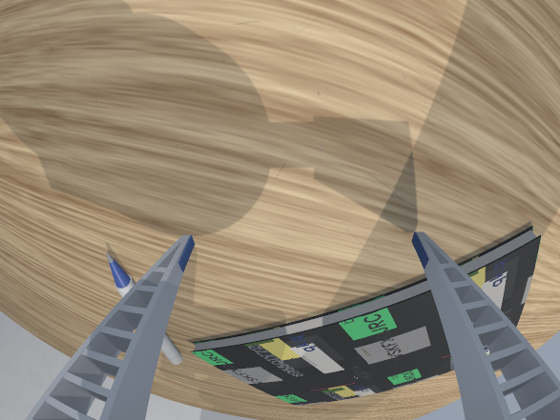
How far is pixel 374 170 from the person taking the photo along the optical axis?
0.093 metres

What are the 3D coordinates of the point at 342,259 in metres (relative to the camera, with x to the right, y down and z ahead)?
(0.029, 0.023, 0.120)

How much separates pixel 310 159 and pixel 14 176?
0.185 m

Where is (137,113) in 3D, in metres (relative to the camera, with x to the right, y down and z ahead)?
(-0.055, -0.037, 0.087)

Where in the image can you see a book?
(370, 336)

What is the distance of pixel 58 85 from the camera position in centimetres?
7.9

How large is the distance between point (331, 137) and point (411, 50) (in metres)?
0.042

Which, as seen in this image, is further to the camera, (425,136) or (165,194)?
(165,194)

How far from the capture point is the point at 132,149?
96mm

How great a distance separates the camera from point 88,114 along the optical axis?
0.285ft

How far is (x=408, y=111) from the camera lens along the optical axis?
7.9 centimetres

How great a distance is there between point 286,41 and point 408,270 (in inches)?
4.64

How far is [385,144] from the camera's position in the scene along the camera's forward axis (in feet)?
0.285

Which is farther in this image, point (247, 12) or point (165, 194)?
point (165, 194)

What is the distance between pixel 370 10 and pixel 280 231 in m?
0.092

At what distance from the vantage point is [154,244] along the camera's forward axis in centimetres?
12.5

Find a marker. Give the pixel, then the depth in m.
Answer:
(123, 287), 0.134 m

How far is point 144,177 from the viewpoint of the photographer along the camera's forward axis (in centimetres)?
10.3

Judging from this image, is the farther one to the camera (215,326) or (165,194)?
(215,326)
